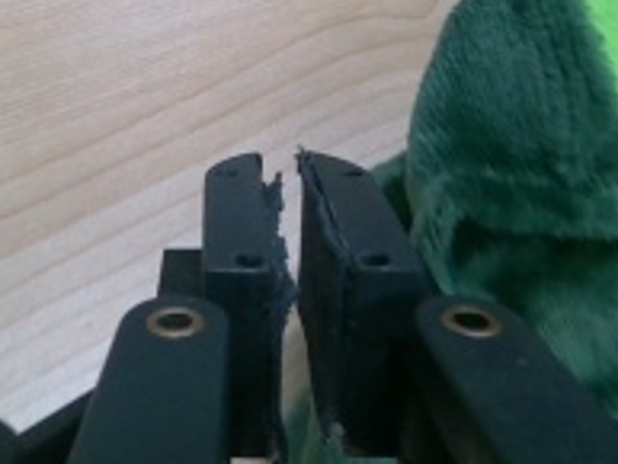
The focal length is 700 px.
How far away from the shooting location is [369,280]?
0.248ft

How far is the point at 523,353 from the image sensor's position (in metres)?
0.068

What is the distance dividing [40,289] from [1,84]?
0.069 meters

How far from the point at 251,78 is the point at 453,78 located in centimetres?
9.6

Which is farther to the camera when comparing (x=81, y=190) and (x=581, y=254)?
(x=81, y=190)

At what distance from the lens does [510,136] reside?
0.142m

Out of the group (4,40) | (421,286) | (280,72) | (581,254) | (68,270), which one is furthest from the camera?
(280,72)

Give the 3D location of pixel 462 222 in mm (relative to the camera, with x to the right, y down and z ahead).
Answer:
(30, -2, 147)

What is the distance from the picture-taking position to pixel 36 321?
0.560ft

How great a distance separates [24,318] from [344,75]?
13.3 centimetres

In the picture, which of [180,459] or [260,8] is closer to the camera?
[180,459]

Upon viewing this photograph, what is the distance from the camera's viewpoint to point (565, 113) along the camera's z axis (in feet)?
0.459

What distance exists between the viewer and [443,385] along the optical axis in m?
0.065

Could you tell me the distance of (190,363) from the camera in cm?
6.4

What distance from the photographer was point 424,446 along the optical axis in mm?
73

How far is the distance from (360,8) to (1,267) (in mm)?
159

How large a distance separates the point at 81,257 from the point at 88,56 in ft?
0.235

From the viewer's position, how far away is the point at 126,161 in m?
0.199

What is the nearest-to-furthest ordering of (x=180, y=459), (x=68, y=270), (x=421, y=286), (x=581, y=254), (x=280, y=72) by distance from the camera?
(x=180, y=459), (x=421, y=286), (x=581, y=254), (x=68, y=270), (x=280, y=72)

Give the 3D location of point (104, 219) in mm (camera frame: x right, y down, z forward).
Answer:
(-57, -3, 189)

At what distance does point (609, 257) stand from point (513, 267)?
1.9cm

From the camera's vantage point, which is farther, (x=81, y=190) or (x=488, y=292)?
(x=81, y=190)

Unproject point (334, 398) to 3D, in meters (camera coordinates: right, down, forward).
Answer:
(0.003, 0.019, 0.081)
